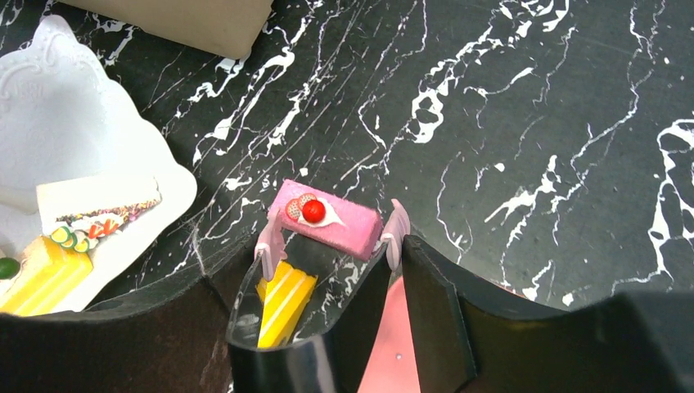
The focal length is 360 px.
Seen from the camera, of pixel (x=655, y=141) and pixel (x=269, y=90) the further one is pixel (x=269, y=90).
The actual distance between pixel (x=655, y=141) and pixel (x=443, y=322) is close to 23.0 cm.
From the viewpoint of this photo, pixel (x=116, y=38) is 33.1 cm away.
